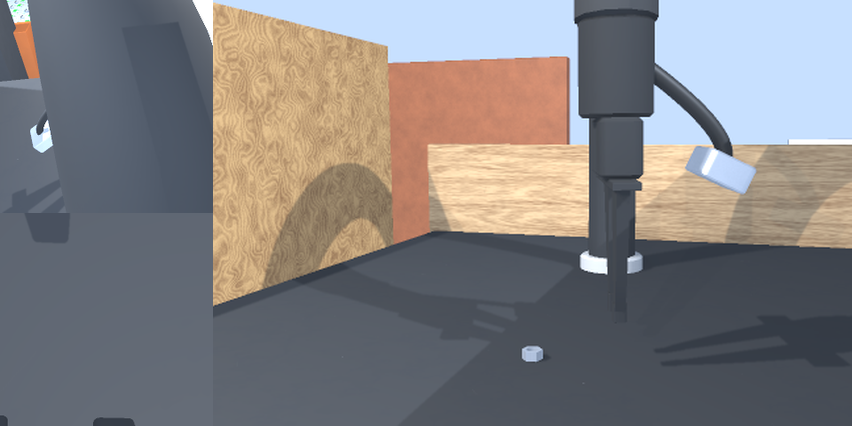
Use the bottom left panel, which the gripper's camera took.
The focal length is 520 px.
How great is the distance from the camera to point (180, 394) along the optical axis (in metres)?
0.184

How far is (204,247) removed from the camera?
0.164 meters

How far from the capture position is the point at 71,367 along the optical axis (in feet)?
0.571

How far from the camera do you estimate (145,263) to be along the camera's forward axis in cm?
16.3
